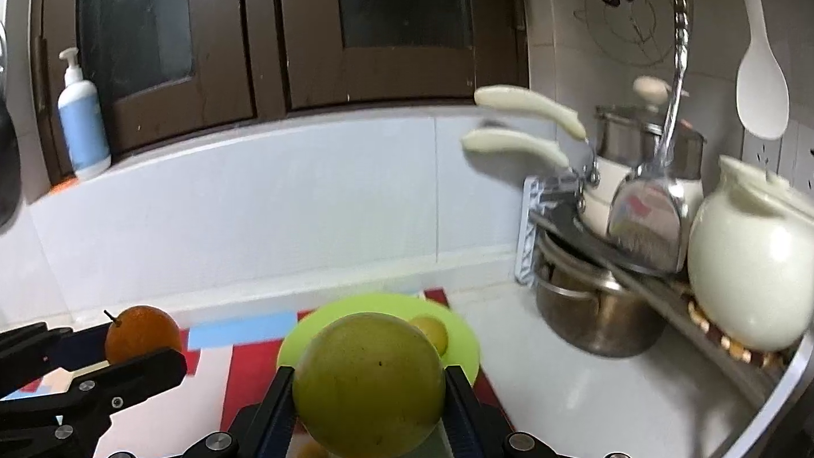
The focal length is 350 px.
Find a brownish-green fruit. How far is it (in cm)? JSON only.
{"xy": [368, 379], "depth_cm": 9.1}
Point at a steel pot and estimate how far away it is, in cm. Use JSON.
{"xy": [581, 301], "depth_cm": 34.2}
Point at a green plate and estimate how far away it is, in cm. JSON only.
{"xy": [461, 354], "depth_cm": 36.9}
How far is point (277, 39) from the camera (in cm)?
36.9
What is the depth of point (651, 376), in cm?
31.0
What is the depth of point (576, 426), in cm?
28.3
